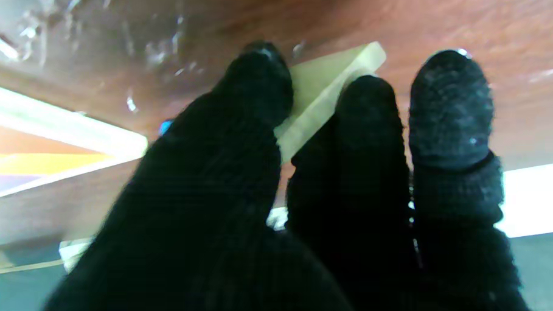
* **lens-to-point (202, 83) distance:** 13.8 cm
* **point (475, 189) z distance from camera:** 9.3 cm
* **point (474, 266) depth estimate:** 9.2 cm
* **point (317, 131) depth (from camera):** 11.6 cm
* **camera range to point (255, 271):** 6.3 cm
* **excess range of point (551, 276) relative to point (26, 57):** 23.8 cm
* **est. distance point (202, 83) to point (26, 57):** 5.9 cm
